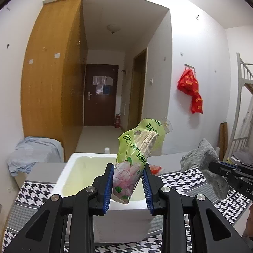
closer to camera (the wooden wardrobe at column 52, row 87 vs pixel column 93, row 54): wooden wardrobe at column 52, row 87
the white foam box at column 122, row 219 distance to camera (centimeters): 14
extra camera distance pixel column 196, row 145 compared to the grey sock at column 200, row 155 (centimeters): 156
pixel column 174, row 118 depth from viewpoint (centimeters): 148
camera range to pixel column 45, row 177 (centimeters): 37
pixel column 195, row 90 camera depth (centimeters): 132
